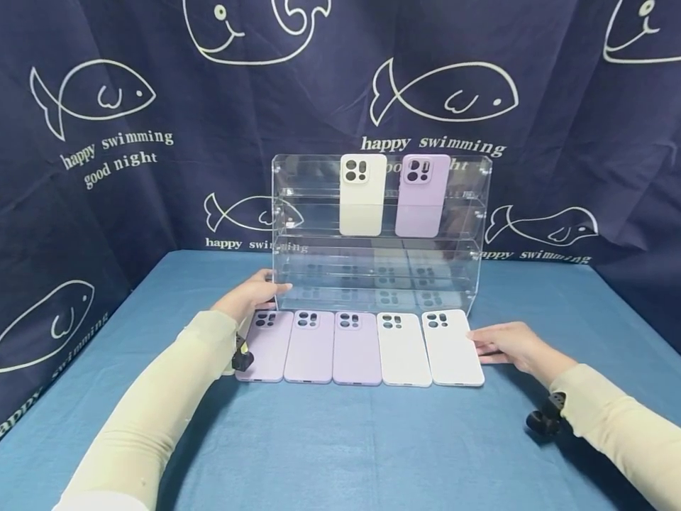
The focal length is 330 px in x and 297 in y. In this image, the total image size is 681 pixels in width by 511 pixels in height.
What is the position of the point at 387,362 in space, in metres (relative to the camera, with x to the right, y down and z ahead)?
(0.074, 0.190, 0.537)

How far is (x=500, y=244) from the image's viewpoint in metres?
0.772

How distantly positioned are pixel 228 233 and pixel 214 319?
0.399 metres

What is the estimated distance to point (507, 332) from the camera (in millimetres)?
513

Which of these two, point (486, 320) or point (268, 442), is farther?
point (486, 320)

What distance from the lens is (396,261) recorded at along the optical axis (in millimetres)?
759

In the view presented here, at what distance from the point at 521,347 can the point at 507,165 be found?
0.358 m

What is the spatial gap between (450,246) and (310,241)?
1.055 ft

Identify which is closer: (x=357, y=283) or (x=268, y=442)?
(x=268, y=442)

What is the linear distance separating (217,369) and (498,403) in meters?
0.399

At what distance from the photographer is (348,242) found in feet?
2.681

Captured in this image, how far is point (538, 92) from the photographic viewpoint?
529 millimetres

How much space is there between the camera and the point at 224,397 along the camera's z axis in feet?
1.599

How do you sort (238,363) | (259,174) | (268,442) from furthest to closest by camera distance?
(259,174), (238,363), (268,442)

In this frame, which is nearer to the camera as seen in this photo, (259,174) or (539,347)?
(539,347)

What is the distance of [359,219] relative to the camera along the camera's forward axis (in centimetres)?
59.3

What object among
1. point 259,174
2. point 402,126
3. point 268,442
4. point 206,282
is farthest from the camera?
point 206,282

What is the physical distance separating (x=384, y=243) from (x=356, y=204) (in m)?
0.266

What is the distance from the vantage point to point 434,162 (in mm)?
541

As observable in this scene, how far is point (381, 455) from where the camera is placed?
425 millimetres

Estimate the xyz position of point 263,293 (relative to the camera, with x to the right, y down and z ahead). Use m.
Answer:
(-0.124, 0.068, 0.529)

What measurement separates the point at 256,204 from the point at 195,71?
0.294 meters

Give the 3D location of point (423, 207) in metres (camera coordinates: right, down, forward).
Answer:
(0.141, -0.092, 0.580)
